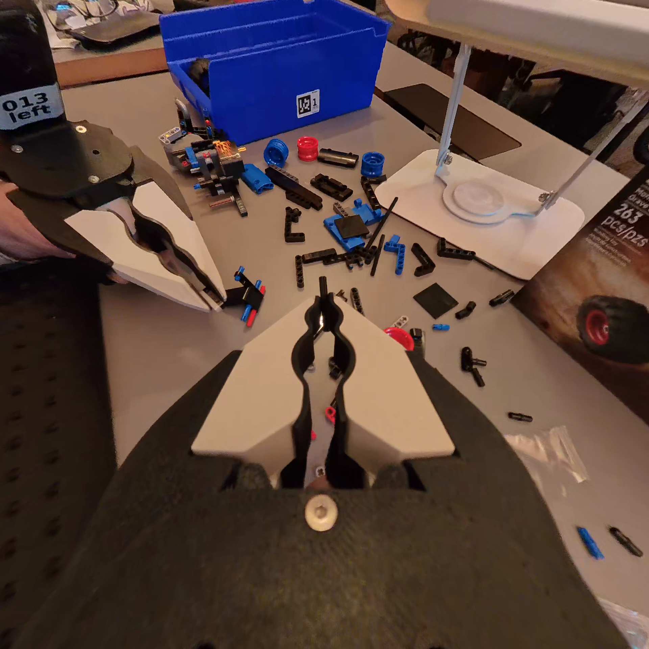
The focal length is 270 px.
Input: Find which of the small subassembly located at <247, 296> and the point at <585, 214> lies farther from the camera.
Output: the point at <585, 214>
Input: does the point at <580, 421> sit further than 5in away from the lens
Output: yes
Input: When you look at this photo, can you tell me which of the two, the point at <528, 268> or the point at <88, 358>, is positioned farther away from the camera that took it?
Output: the point at <528, 268>
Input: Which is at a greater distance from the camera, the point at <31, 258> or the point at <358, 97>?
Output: the point at <358, 97>
